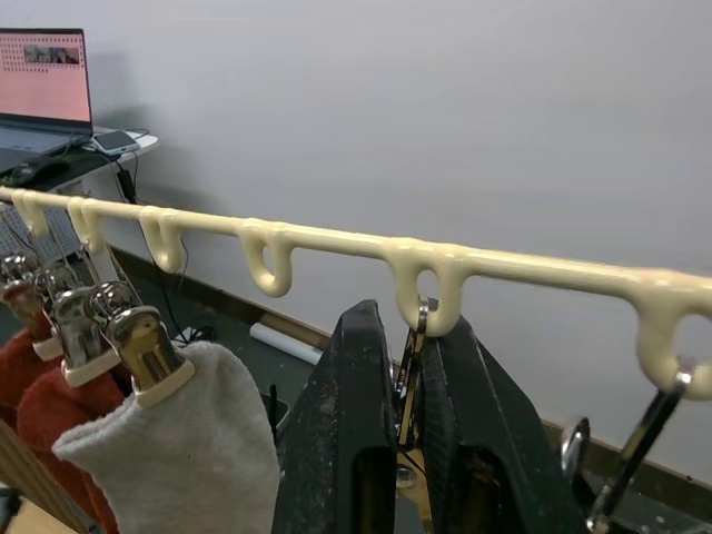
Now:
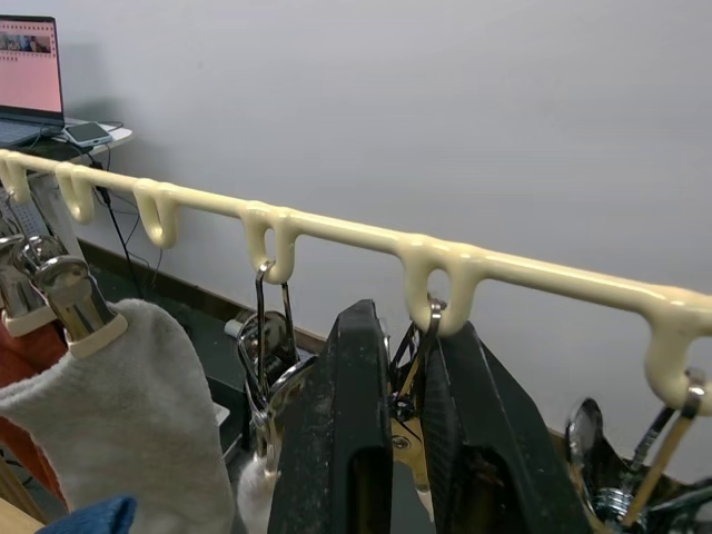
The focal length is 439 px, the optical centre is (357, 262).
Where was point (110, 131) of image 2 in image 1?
[137, 139]
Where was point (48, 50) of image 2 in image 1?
[77, 61]
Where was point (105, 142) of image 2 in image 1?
[132, 150]
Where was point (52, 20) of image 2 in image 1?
[81, 32]
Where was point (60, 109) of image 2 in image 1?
[89, 118]
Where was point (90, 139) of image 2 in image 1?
[118, 147]
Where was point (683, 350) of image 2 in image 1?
on the gripper
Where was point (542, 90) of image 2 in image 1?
[574, 88]
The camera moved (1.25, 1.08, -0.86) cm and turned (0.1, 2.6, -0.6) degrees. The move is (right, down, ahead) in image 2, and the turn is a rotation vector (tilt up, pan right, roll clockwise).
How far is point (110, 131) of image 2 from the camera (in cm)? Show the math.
In image 1: (137, 139)
Lens distortion: small
Corrected for the turn = (137, 139) rotated by (-0.1, -2.6, 0.6) degrees = (113, 134)
Parallax in x = 113 - 110 = 3 px, too small to triangulate
Estimated depth ≈ 104.2 cm
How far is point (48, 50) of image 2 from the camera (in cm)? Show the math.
In image 1: (77, 61)
Lens distortion: small
Corrected for the turn = (77, 61) rotated by (-0.1, -2.6, 0.6) degrees = (51, 53)
Parallax in x = 51 - 48 = 3 px, too small to triangulate
Estimated depth ≈ 101.0 cm
